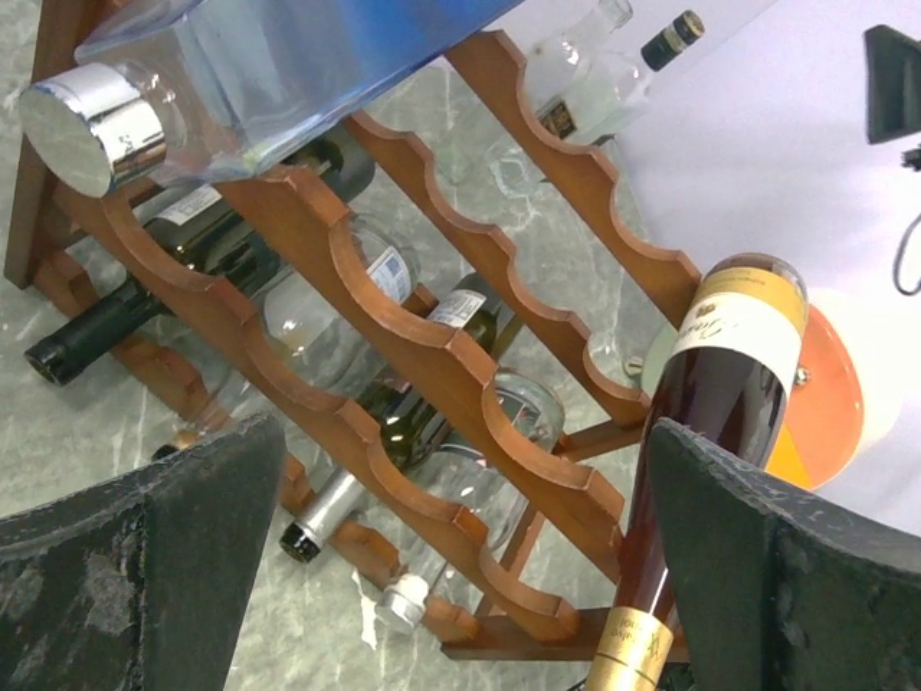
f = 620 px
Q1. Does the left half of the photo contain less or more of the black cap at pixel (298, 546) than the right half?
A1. more

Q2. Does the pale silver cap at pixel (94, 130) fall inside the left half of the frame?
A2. yes

